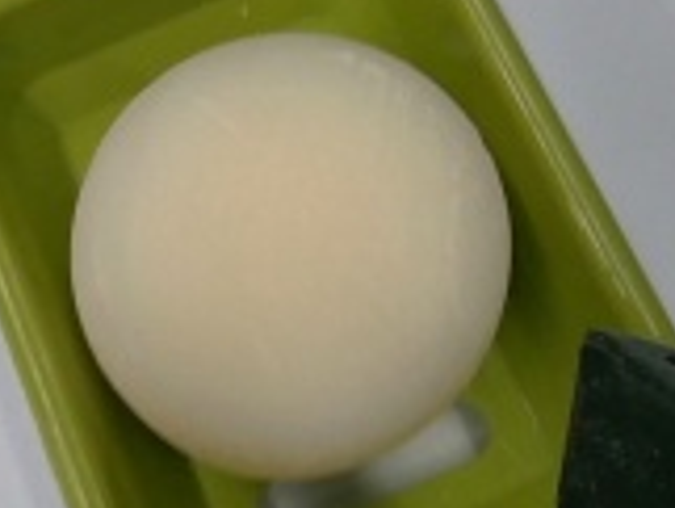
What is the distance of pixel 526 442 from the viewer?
0.159m

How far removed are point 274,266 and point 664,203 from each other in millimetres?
90

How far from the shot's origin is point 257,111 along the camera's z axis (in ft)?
0.435

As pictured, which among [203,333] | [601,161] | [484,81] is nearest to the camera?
[203,333]

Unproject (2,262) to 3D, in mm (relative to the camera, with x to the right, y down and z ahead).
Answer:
(-53, 1, 137)

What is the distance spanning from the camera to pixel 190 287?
12.6 centimetres

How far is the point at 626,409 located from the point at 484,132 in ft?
0.234

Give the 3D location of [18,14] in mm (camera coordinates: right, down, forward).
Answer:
(-54, -40, 149)

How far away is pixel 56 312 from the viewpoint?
0.462ft

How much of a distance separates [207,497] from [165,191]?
0.183 feet

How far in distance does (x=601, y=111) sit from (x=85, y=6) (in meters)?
0.099

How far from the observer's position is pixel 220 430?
0.127 meters

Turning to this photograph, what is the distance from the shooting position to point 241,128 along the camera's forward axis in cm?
13.2

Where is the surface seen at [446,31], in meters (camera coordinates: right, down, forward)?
(0.017, -0.036, 0.156)

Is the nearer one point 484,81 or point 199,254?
point 199,254

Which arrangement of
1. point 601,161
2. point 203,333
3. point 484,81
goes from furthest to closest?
1. point 601,161
2. point 484,81
3. point 203,333

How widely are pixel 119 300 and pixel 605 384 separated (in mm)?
67

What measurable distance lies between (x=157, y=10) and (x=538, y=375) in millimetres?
92

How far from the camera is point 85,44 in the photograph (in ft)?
0.529

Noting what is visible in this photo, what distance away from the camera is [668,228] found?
0.182 meters

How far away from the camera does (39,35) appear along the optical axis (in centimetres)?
15.4

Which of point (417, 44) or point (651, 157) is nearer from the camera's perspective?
point (417, 44)
